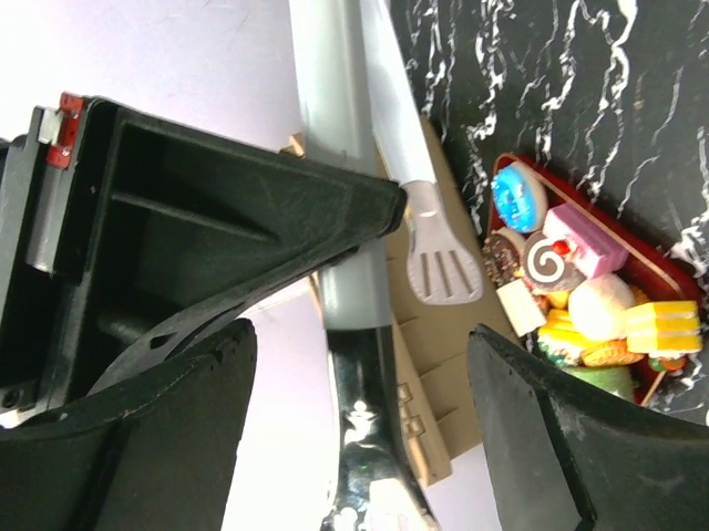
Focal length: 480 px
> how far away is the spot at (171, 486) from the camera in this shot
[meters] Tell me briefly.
Along the camera's viewing axis, the spot at (171, 486) is 0.09 m out.
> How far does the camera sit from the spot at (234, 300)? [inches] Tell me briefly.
Seen from the camera, the spot at (234, 300) lies at a depth of 5 in.
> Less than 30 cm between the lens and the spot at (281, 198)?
Yep
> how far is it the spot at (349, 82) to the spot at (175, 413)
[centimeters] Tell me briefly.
The 3D distance between the spot at (349, 82) and the spot at (175, 413) comes to 10 cm.
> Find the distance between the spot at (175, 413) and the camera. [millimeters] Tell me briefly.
The spot at (175, 413) appears at a camera distance of 89 mm.
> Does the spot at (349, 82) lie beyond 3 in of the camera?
Yep
